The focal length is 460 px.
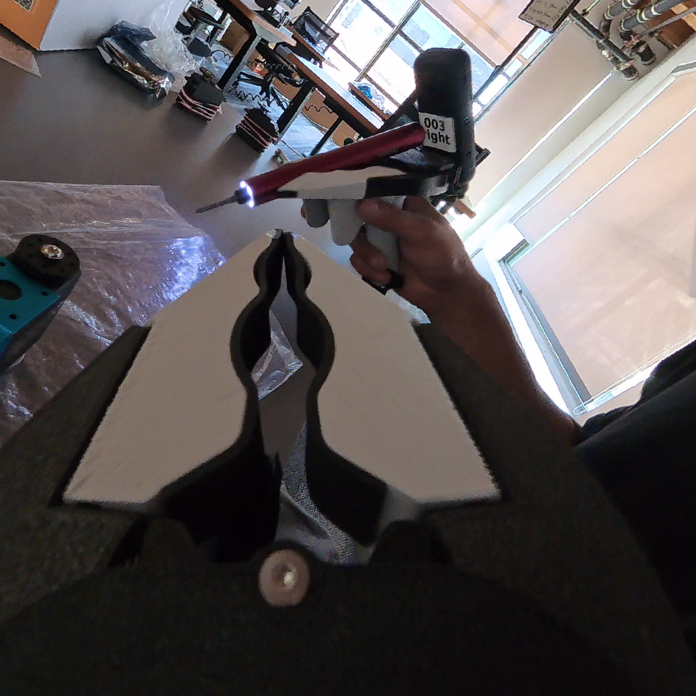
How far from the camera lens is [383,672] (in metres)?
0.051

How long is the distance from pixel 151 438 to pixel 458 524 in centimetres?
4.6

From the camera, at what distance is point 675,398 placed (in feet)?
1.042

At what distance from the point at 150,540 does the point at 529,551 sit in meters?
0.048

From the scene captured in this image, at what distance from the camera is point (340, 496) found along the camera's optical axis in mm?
77

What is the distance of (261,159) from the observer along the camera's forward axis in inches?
21.08

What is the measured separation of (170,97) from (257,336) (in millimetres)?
494

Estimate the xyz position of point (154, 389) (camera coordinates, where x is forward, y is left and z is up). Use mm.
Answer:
(79, 34, -7)

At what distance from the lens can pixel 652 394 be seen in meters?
0.362

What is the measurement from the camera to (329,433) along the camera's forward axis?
0.249 feet

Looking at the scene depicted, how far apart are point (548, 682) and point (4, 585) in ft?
0.195

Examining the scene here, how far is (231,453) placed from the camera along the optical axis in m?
0.071

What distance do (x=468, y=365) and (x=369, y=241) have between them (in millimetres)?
325

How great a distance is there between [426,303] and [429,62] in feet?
0.669

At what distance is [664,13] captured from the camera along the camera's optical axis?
14.199ft

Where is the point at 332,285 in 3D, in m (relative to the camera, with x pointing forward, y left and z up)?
(0.108, 0.004, 0.016)

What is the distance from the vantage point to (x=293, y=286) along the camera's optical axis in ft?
0.385

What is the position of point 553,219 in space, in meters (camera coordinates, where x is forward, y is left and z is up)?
(4.493, -1.909, 1.263)
